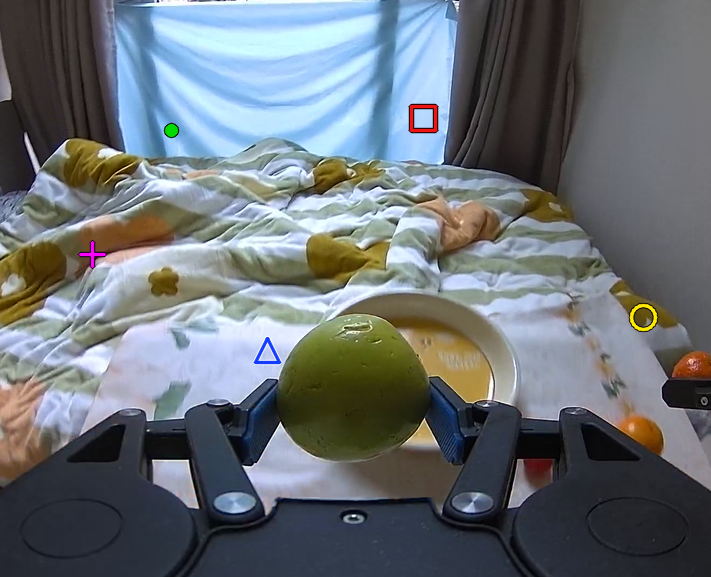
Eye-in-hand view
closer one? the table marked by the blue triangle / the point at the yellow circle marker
table marked by the blue triangle
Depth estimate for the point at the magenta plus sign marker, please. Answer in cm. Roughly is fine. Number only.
78
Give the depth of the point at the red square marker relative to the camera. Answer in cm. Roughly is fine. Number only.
147
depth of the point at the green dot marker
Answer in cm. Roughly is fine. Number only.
139
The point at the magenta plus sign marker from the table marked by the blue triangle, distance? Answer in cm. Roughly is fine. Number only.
65
